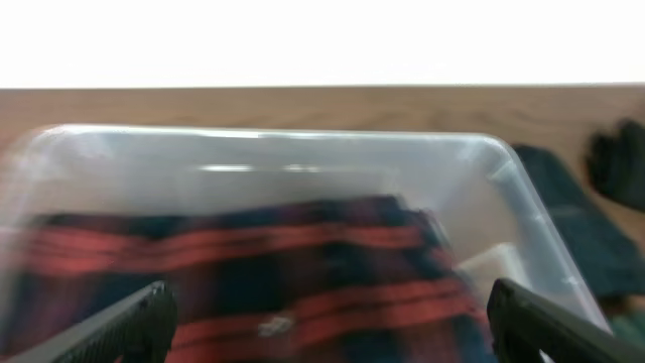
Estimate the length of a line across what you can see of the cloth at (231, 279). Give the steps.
Physical size: about 28.4 cm
Opposite edges: (18, 279), (460, 279)
Apparent size = 460 - 18 = 442 px
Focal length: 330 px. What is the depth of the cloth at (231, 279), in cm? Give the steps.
Distance = focal length * physical size / apparent size = 330 * 28.4 / 442 = 21.2 cm
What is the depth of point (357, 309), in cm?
20.1
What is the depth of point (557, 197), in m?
0.406
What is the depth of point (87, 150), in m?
0.248
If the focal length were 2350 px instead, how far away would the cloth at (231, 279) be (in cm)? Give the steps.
Distance = focal length * physical size / apparent size = 2350 * 28.4 / 442 = 151.0 cm
